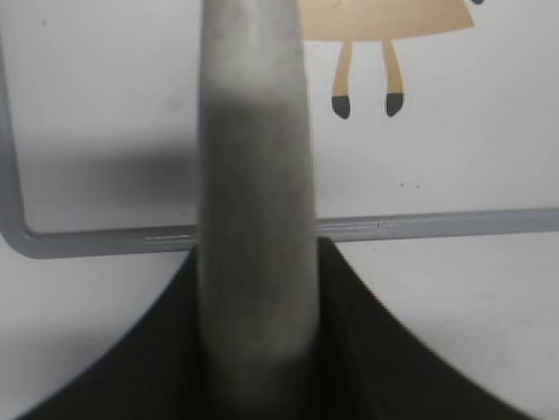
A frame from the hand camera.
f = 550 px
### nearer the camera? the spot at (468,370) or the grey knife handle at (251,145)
Closer: the grey knife handle at (251,145)

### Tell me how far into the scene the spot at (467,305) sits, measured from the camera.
0.189 metres or so.

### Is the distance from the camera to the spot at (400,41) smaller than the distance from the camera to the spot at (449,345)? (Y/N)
Y

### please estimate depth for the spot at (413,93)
About 0.163 metres from the camera.

